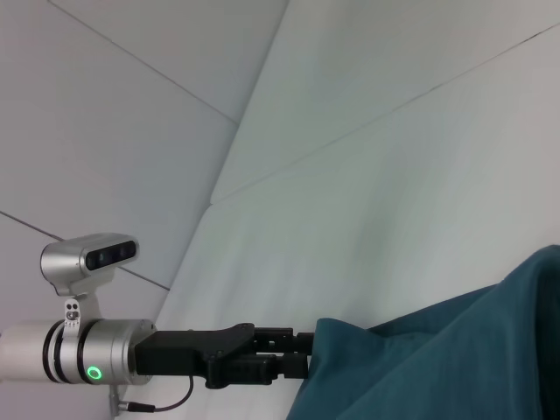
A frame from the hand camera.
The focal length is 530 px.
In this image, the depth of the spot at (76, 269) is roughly 0.432 m.
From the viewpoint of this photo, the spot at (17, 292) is 0.860 m away.
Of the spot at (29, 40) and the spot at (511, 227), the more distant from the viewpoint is the spot at (29, 40).
